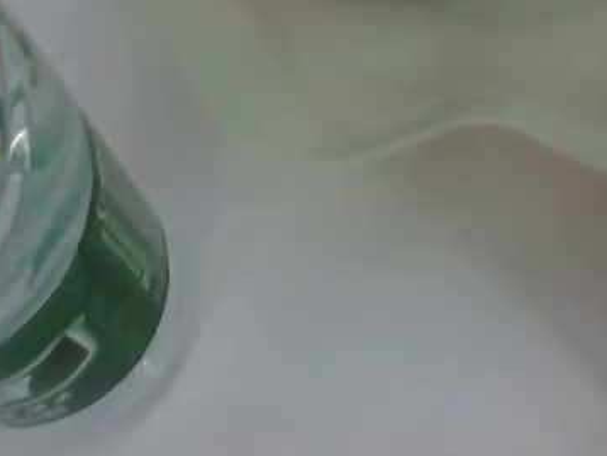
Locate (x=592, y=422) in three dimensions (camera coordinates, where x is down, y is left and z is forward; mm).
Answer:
(40, -59, 217)

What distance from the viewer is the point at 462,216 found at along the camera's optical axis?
0.764 feet

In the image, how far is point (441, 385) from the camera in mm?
222

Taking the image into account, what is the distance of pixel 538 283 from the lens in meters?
0.227

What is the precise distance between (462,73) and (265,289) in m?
0.068

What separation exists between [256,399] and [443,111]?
7.9cm

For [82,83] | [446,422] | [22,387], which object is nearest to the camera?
[22,387]

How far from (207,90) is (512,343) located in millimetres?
93

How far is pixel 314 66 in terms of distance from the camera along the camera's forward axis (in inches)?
9.73

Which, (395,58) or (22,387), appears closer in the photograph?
(22,387)

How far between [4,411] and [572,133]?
0.451 feet

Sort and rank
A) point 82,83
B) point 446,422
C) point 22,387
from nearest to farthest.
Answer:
point 22,387 < point 446,422 < point 82,83

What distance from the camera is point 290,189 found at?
0.784 ft

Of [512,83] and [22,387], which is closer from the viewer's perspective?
[22,387]

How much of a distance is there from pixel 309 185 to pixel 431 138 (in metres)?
0.030

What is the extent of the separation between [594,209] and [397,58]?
5.7 centimetres

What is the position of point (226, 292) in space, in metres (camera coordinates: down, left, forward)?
(0.015, 0.018, 0.233)

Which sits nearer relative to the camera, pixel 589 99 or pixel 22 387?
pixel 22 387

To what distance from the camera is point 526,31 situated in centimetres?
24.4

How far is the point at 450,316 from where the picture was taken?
22.6 cm

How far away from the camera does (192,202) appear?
9.45 inches

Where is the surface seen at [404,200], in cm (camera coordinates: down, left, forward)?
(-0.6, -2.3, 23.5)

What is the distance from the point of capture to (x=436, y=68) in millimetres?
244
